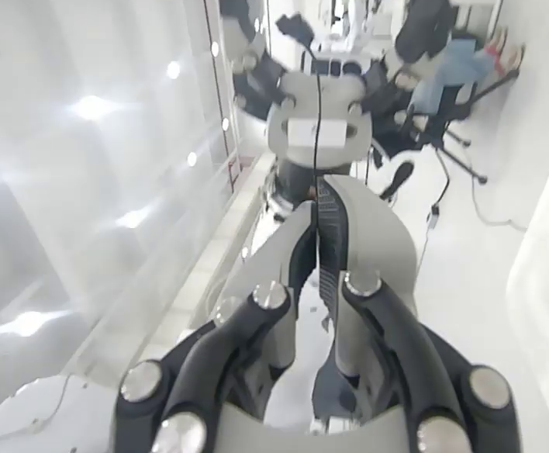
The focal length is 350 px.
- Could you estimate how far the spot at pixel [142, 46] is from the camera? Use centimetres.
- 482.9 centimetres
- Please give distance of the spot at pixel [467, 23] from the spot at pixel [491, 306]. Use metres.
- 2.062 metres
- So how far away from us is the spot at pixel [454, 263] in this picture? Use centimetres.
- 273.4 centimetres
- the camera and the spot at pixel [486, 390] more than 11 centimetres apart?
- nope
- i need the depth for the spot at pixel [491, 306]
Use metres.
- 2.006 metres
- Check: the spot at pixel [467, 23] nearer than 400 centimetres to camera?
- yep
